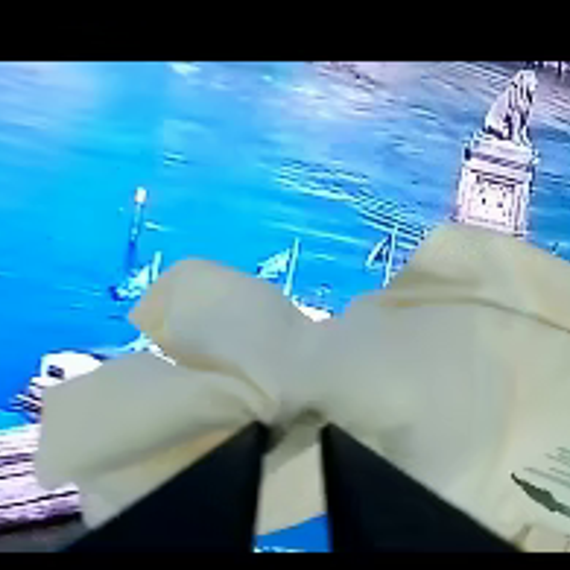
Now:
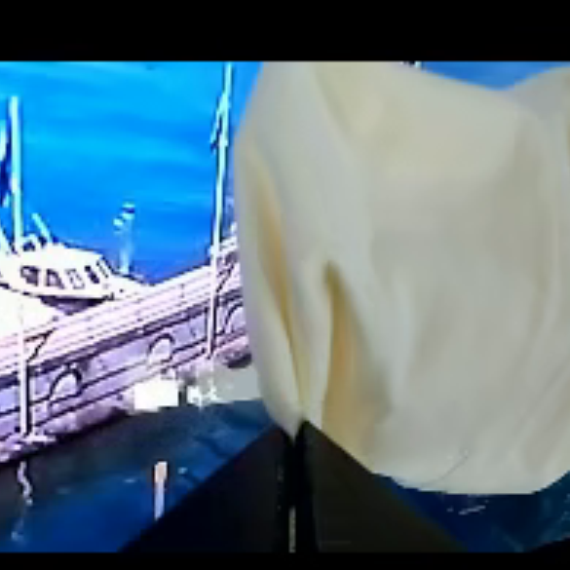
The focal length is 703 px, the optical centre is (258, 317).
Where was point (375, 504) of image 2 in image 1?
on the gripper
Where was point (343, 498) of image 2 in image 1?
on the gripper
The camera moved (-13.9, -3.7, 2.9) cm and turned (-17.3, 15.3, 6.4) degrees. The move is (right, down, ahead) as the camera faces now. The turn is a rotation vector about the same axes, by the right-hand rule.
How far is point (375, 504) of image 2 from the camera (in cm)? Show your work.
Same point in image 1: it moves with the camera, so can't triangulate
Depth ≈ 11.7 cm
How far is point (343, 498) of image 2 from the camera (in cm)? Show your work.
Same point in image 1: it moves with the camera, so can't triangulate
Depth ≈ 11.9 cm
